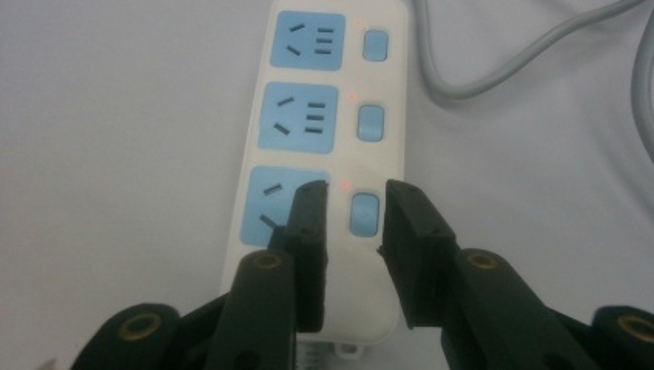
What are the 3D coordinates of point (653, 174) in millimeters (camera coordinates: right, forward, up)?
(168, 172, 5)

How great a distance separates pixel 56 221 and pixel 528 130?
25.2 cm

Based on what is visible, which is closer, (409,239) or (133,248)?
(409,239)

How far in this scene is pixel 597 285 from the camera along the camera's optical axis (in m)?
0.157

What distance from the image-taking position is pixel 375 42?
16.4 cm

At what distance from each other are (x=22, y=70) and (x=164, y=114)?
0.093 metres

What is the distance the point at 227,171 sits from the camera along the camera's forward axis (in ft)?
0.578

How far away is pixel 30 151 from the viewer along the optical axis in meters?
0.181

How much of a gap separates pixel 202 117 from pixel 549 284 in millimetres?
196

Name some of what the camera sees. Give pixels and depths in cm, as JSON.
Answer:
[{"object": "blue switch", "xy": [366, 213], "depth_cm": 13.9}]

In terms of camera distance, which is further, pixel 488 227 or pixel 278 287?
pixel 488 227

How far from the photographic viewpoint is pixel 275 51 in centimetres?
16.2

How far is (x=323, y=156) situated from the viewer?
0.146m

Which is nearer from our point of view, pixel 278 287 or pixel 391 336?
pixel 278 287

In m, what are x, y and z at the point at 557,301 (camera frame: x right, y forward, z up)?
(0.108, 0.155, -0.054)

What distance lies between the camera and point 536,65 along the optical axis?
19.1 cm

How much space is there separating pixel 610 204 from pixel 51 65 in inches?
12.47

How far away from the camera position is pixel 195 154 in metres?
0.179
